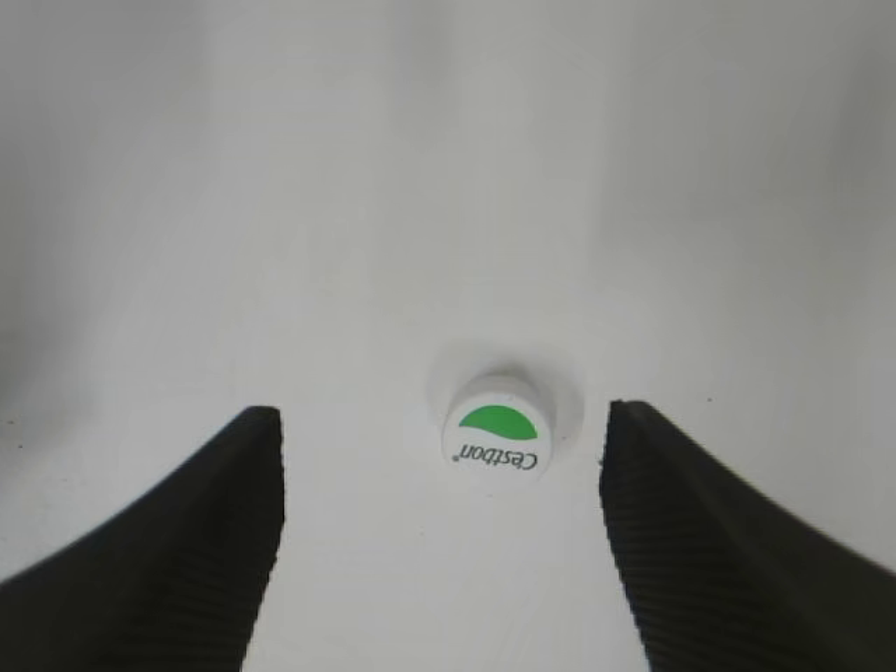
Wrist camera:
Q: gripper has to go right for the cap at pixel (497, 436)? True or false?
A: true
Q: Along the line the hand is pointing, how far ahead of the fingertips does the cap at pixel (497, 436) lie?
A: 5 cm
